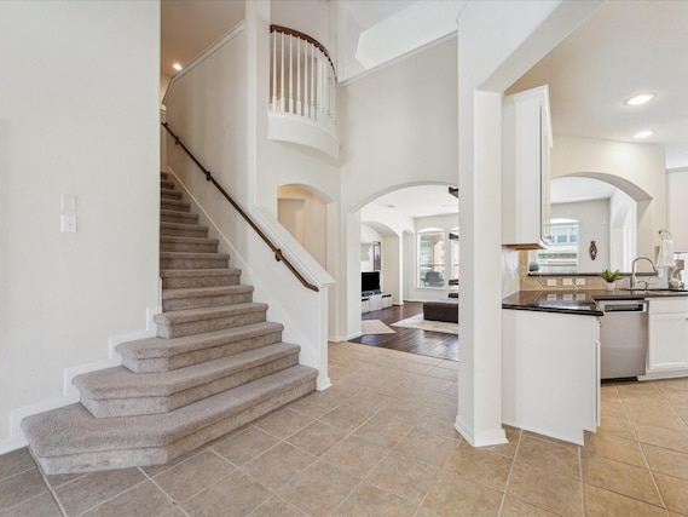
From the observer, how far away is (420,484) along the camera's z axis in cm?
172

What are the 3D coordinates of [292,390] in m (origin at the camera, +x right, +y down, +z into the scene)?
(-0.46, 1.18, 2.77)

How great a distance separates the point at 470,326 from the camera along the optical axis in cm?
214

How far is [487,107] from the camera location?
2070 mm

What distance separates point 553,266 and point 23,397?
10.3 m

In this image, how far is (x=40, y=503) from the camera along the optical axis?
167 cm

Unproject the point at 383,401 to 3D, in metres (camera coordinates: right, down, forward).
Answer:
(0.37, 1.30, 2.76)

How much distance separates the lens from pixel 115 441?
6.39 ft

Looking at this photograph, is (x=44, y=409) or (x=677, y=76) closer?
(x=44, y=409)

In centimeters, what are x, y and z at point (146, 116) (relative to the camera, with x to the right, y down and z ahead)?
(-174, -126, 282)

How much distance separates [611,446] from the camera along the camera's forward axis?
2.02 meters

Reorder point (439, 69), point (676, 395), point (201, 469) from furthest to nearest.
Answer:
point (439, 69) → point (676, 395) → point (201, 469)

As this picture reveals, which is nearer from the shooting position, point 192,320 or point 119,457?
point 119,457

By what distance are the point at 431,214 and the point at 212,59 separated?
7096 mm

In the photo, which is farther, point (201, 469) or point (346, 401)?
point (346, 401)

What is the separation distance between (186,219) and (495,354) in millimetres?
4192

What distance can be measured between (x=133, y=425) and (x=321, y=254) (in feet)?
11.6

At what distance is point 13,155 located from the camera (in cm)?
216

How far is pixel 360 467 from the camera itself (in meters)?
1.88

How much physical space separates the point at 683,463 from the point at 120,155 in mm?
4641

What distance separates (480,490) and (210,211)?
4.20m

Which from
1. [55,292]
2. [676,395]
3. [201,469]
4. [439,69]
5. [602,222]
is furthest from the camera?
[602,222]

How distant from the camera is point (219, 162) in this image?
4211 millimetres
